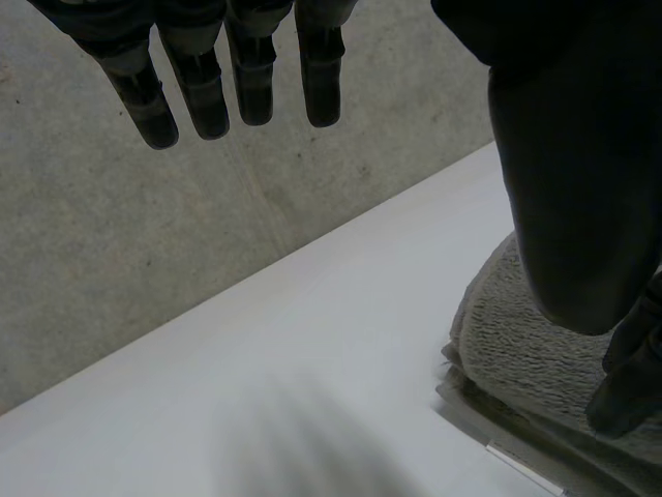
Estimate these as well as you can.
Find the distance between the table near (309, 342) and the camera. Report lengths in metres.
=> Approximately 0.462 m
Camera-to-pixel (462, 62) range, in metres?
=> Approximately 0.855 m
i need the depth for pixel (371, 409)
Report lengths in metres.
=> Approximately 0.353 m
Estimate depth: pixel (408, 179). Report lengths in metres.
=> Approximately 0.834 m
